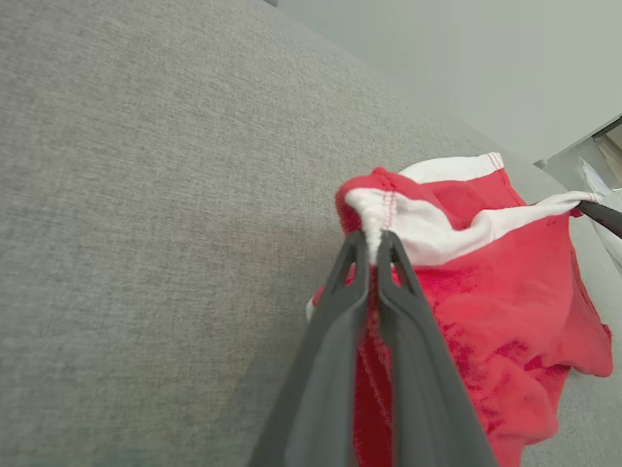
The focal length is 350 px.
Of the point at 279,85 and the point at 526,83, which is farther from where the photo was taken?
the point at 526,83

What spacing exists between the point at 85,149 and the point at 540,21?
807 mm

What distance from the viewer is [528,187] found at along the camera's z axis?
0.386 metres

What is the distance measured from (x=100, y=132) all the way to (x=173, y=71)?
5.3cm

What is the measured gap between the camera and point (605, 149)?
10.628 ft

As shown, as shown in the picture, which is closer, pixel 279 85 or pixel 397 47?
pixel 279 85

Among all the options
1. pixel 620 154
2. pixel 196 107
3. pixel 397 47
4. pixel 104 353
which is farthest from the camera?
pixel 620 154

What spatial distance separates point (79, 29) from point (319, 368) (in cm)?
17.9

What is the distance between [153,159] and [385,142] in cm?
15.5

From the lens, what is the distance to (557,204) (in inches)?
10.46

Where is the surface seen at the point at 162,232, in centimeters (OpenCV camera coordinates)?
(-5.3, -0.1, 13.6)

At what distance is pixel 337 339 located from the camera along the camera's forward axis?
0.068 metres

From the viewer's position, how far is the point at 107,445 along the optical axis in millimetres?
103

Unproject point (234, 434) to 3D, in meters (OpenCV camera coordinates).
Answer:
(-0.024, 0.065, 0.118)

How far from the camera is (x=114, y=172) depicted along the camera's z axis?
0.137 metres

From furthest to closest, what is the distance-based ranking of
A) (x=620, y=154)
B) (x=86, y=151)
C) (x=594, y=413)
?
(x=620, y=154), (x=594, y=413), (x=86, y=151)

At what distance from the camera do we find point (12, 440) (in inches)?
3.72

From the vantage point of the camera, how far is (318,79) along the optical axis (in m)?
0.241

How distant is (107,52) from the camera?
160mm

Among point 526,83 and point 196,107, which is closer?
point 196,107

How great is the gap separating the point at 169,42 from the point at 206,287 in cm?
13.0

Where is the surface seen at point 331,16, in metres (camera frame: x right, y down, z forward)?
(0.035, -0.377, 0.590)

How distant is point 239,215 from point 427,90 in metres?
0.719
